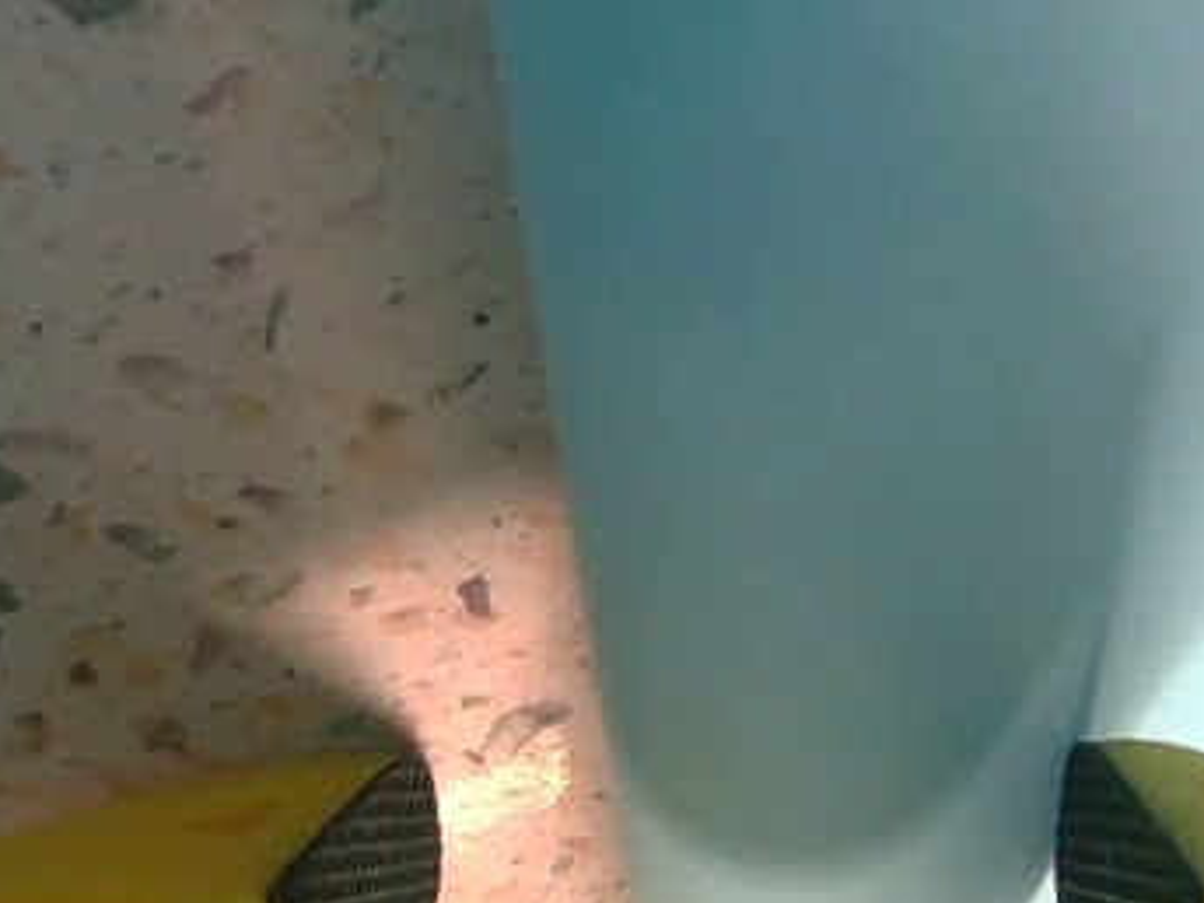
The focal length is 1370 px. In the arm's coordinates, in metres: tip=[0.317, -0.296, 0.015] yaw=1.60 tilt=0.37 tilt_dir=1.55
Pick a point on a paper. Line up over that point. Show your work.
Paper: at (995, 166)
Where the gripper would land: (716, 771)
Error right in the image ≈ 0.018 m
Error up in the image ≈ 0.043 m
Image right, in the arm's axes = (cos(yaw), sin(yaw)) = (cos(1.60), sin(1.60)) = (-0.029, 1.000)
Image up, in the arm's axes = (-sin(yaw), cos(yaw)) = (-1.000, -0.029)
Move = error right × image right + error up × image up = 0.018 × (-0.029, 1.000) + 0.043 × (-1.000, -0.029) = (-0.044, 0.017) m
Goal = tip + move = (0.317, -0.296) + (-0.044, 0.017) = (0.273, -0.279) m
Length of the move = √((-0.044)² + 0.017²) = 0.047 m
Already lined up (within 0.02 m)? 0.047 ≥ 0.02, so no
